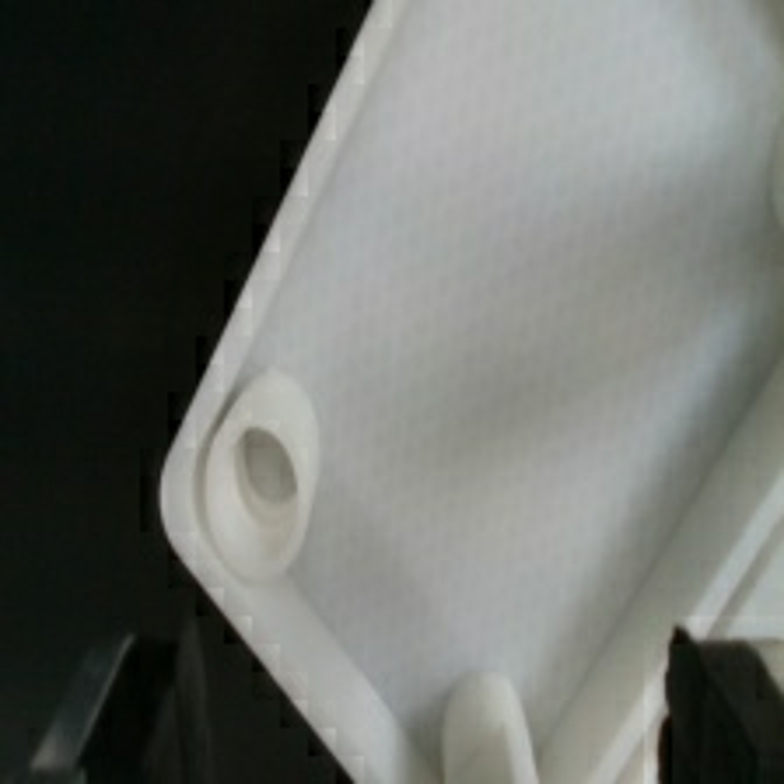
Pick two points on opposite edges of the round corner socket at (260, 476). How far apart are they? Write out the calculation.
Physical size ≈ 3.5 cm
Opposite edges: (204, 476), (316, 476)
Size in the image = 316 - 204 = 112 px
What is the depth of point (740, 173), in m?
0.182
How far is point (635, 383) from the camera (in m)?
0.193
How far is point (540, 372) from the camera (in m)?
0.193
